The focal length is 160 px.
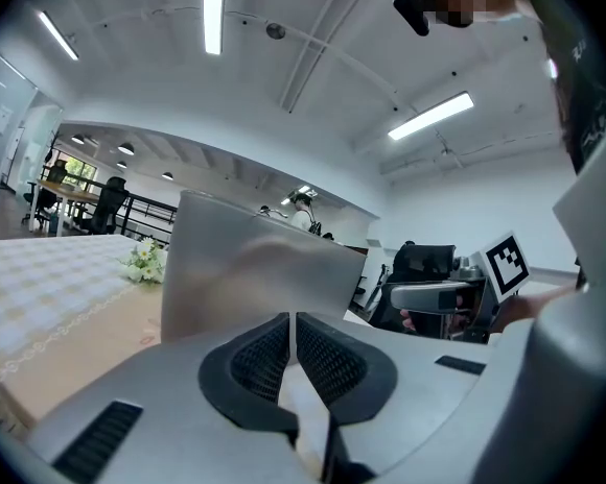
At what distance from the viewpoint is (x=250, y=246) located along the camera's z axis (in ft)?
0.578

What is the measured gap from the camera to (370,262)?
409.7cm

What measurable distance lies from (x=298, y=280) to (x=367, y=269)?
430.9cm

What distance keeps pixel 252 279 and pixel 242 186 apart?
20.849 feet

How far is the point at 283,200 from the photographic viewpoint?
632.9 cm

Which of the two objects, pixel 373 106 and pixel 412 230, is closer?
pixel 373 106

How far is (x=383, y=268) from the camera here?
11.734 feet

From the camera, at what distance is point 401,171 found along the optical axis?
3.628 meters

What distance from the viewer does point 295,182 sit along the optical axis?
3398 mm

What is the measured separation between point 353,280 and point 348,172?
3824mm

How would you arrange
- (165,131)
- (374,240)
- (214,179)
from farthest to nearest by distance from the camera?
(214,179) → (374,240) → (165,131)

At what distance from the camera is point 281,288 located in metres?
0.214

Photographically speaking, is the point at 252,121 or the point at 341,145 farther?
the point at 341,145

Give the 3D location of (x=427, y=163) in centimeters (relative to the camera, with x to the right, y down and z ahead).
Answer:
(285.9, -175.7, 286.4)

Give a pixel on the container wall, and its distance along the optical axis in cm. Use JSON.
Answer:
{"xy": [255, 274], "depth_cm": 18.6}

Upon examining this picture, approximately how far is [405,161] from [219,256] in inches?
179.74

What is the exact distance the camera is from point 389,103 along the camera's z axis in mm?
2139

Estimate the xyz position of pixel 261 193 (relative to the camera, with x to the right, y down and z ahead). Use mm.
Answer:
(-1638, -1950, 5998)
